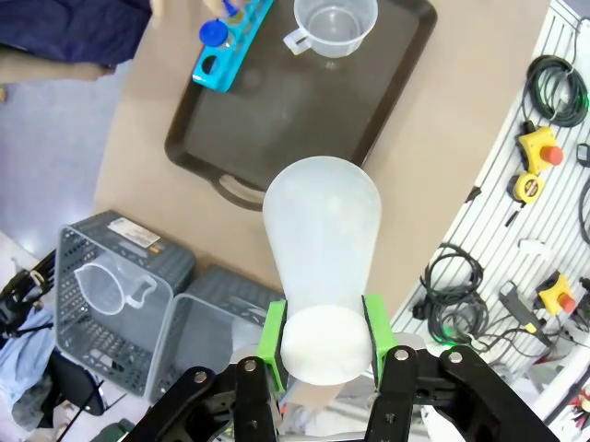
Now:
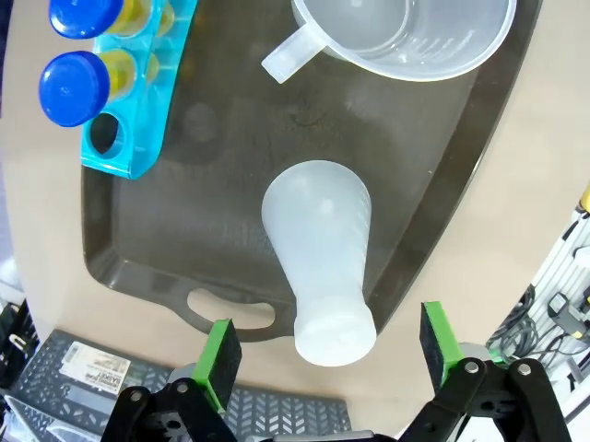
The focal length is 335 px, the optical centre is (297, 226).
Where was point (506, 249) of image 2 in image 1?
[427, 184]
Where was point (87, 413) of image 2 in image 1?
[121, 249]
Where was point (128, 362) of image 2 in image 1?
[158, 237]
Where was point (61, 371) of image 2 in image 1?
[108, 227]
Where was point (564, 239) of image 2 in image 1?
[507, 227]
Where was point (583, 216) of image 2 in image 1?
[520, 206]
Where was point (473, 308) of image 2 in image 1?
[407, 231]
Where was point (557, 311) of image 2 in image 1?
[506, 294]
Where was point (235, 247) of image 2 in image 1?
[255, 149]
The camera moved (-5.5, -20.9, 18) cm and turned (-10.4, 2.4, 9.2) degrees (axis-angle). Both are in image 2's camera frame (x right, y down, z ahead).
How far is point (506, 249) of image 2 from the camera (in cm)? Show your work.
Same point in image 1: (427, 184)
Lens distortion: too large to triangulate
Depth by eye ≈ 30.4 cm
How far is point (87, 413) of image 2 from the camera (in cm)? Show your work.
Same point in image 1: (121, 249)
Lens distortion: too large to triangulate
Depth by eye ≈ 27.3 cm
